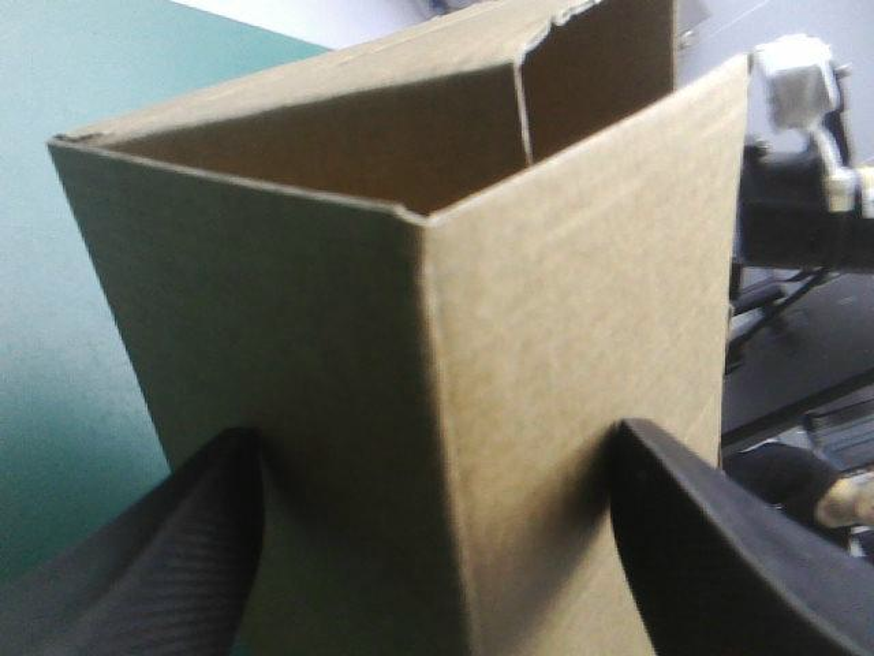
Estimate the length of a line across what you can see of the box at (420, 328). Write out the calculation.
Physical size ≈ 13.9 cm
Edge pixels: (119, 328), (725, 328)
Apparent size = 725 - 119 = 606 px
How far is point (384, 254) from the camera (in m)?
0.074
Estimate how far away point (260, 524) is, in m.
0.117
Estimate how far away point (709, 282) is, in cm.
14.4
